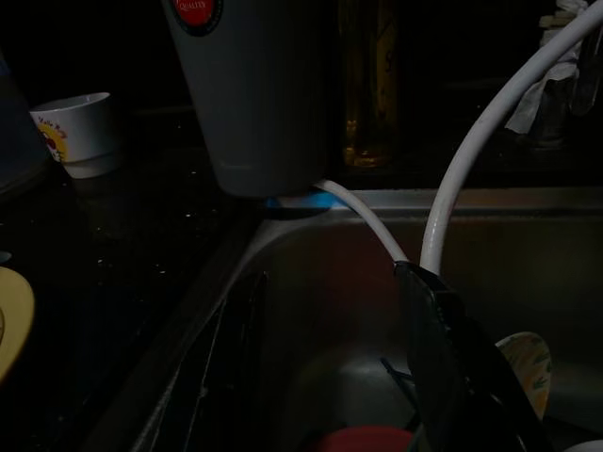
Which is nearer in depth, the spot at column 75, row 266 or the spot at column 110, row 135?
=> The spot at column 75, row 266
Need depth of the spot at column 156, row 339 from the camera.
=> Roughly 0.215 metres
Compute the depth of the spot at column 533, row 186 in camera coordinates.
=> Roughly 0.311 metres
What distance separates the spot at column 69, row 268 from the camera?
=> Roughly 0.270 metres
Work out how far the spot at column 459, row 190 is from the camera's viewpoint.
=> Roughly 0.197 metres
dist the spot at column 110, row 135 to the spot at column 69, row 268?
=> Roughly 0.216 metres
